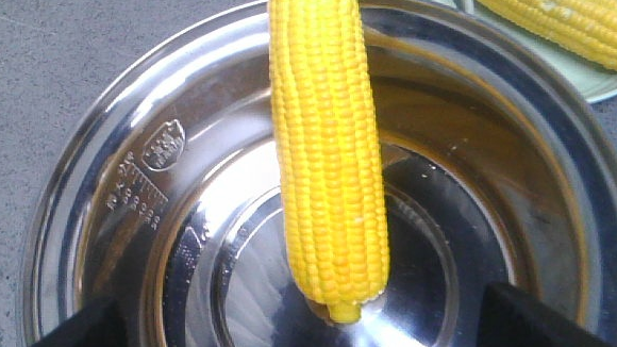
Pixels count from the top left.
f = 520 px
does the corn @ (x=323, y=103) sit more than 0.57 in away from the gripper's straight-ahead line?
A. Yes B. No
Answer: A
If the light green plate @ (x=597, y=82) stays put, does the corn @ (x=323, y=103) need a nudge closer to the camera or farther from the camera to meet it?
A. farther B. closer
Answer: A
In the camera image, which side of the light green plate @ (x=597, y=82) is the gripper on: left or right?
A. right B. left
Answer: B
